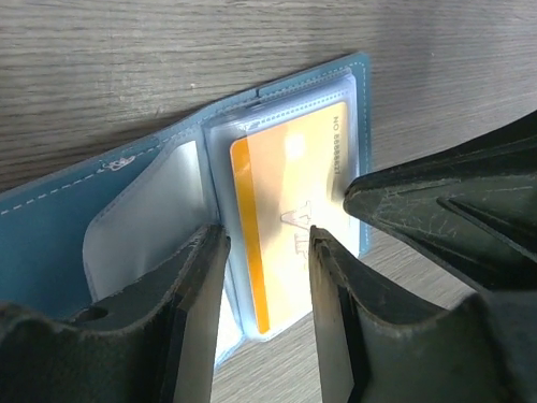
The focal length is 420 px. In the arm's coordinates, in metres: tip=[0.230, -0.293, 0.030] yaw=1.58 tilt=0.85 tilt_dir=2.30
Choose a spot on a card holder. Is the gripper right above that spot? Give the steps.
Card holder: pixel (63, 240)
Where the gripper would land: (258, 232)
Offset right in the image: about -0.061 m
Offset up in the image: about 0.013 m
Image right, in the arm's axes = (cos(yaw), sin(yaw)) = (cos(1.58), sin(1.58)) = (-0.009, 1.000)
Image up, in the arm's axes = (-sin(yaw), cos(yaw)) = (-1.000, -0.009)
Move = offset right * image right + offset up * image up = -0.061 * (-0.009, 1.000) + 0.013 * (-1.000, -0.009) = (-0.012, -0.061) m
New position = tip + move = (0.230, -0.293) + (-0.012, -0.061) = (0.218, -0.354) m
Distance to move = sqrt((-0.012)^2 + (-0.061)^2) = 0.062 m
Lined up (within 0.02 m)? 0.062 >= 0.02, so no
